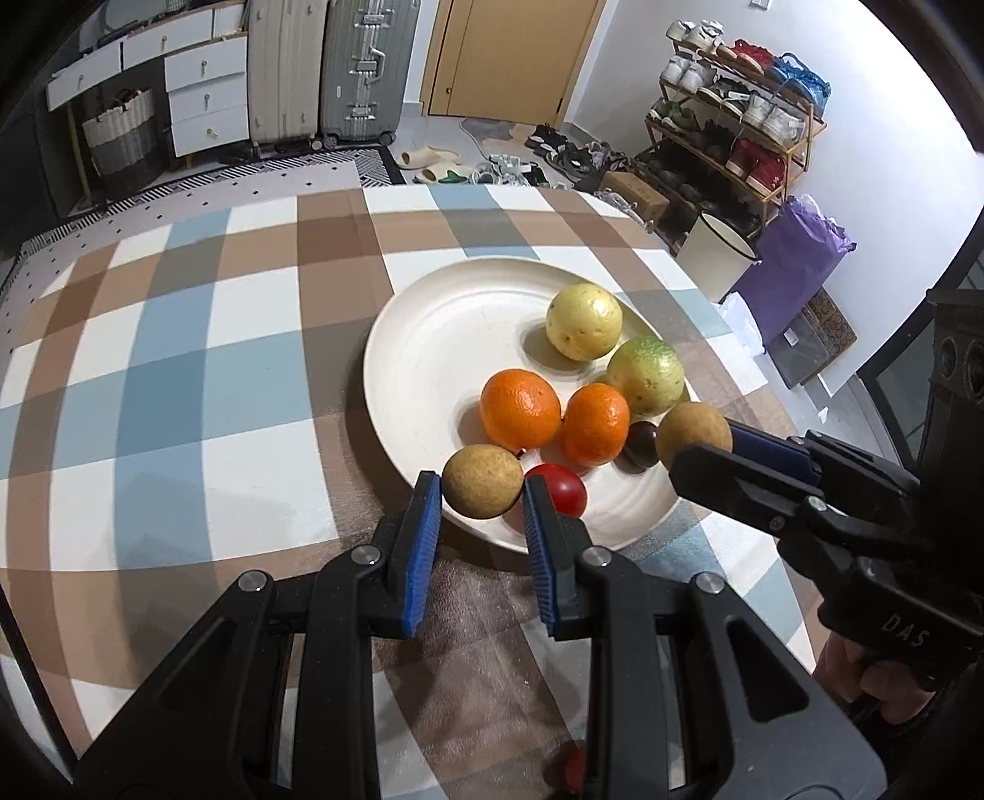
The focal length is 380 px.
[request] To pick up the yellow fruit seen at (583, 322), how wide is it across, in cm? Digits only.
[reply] 4.6
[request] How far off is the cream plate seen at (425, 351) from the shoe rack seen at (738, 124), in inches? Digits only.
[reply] 58.1
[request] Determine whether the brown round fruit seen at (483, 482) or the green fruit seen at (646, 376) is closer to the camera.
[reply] brown round fruit
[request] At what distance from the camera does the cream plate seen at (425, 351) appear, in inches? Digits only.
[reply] 8.4
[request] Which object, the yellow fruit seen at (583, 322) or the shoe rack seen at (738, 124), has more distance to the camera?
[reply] shoe rack
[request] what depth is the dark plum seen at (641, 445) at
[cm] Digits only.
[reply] 19.5
